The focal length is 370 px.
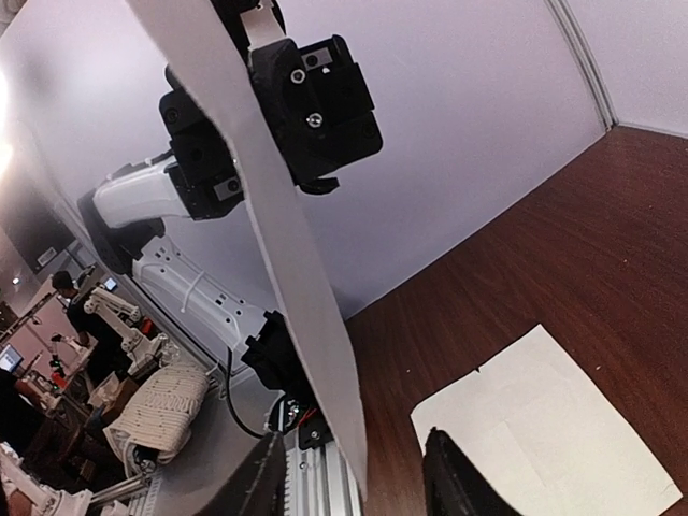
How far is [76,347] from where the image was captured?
2.726m

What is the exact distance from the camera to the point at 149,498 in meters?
0.543

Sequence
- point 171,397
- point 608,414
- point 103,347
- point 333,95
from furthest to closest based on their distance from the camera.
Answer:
point 103,347
point 171,397
point 608,414
point 333,95

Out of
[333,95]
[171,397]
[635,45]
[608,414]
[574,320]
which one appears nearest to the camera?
[333,95]

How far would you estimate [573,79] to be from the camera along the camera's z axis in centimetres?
59.1

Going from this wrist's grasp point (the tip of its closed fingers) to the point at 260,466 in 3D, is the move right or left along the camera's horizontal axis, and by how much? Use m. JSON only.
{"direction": "left", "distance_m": 0.022}

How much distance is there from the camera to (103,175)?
0.561m

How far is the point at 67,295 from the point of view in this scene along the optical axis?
2.889 meters

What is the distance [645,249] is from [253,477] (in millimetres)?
476

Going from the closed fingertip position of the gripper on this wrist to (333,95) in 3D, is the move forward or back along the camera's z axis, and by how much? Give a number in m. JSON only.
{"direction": "forward", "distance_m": 0.079}

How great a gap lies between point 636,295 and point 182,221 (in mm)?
674

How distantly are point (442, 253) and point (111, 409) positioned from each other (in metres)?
2.742

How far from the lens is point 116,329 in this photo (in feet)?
3.760

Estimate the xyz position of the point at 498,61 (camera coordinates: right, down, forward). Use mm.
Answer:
(274, -357, 569)

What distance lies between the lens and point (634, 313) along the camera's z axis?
0.994ft

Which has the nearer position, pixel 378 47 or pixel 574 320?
pixel 574 320

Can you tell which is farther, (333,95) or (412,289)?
(412,289)

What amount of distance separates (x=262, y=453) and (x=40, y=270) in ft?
2.825

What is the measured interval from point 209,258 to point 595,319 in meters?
0.595

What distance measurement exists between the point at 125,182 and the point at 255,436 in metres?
0.428

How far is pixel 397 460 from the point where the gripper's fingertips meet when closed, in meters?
0.326

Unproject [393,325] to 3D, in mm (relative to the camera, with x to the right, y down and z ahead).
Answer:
(71, 109, 568)

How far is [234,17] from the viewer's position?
0.143m

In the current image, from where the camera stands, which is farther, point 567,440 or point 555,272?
point 555,272

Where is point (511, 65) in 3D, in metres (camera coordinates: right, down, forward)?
(0.303, -0.357, 0.573)

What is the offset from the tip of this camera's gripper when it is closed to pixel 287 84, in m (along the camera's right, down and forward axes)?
(-0.026, -0.123, 0.042)

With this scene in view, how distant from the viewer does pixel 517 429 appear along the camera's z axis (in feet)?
0.995
